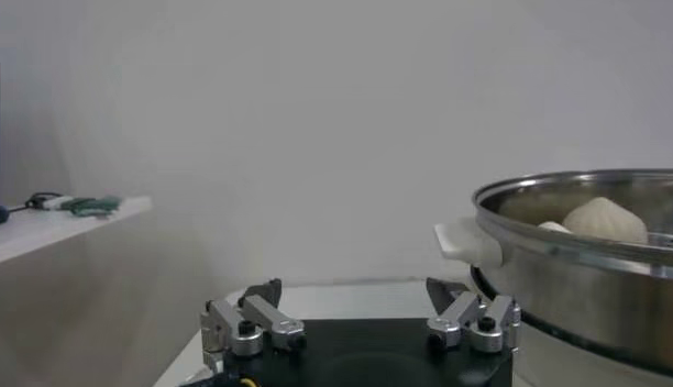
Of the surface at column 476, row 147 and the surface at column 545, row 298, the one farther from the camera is the surface at column 476, row 147.
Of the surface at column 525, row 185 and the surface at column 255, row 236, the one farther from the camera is the surface at column 255, row 236.
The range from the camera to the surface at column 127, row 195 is 0.708 m.
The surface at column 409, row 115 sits 0.632 m from the camera.
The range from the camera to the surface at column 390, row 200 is 0.664 m.
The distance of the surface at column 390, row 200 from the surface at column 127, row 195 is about 0.515 m.
